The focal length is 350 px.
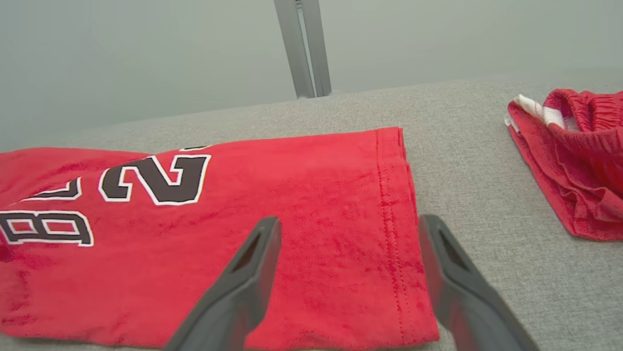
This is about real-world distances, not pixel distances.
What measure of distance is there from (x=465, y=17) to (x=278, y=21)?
0.337 m

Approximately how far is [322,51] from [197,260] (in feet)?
1.816

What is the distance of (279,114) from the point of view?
0.396 metres

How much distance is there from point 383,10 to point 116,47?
506mm

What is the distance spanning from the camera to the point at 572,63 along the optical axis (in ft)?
2.113

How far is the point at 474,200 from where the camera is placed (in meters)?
0.230

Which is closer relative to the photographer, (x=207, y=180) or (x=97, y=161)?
(x=207, y=180)

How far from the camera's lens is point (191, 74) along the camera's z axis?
71.8 cm

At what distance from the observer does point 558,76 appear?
379 millimetres

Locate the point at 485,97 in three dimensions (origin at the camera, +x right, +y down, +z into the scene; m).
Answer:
(0.180, -0.080, 0.351)

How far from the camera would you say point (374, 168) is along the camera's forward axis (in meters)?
0.218

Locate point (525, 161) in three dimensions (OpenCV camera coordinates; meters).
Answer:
(0.163, -0.011, 0.254)

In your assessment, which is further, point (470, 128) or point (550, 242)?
point (470, 128)

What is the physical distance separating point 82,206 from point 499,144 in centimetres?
32.5

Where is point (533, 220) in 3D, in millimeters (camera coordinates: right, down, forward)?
(142, 28, 209)

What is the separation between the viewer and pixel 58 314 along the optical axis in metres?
0.207

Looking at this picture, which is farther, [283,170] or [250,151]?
[250,151]

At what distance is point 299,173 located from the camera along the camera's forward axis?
227 millimetres

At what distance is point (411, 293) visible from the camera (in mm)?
165

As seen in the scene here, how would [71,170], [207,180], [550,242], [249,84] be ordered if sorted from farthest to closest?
[249,84] → [71,170] → [207,180] → [550,242]

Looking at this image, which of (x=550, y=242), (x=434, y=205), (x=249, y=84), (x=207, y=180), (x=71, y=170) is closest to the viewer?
(x=550, y=242)

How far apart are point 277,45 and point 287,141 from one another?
463mm

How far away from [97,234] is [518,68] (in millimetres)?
737
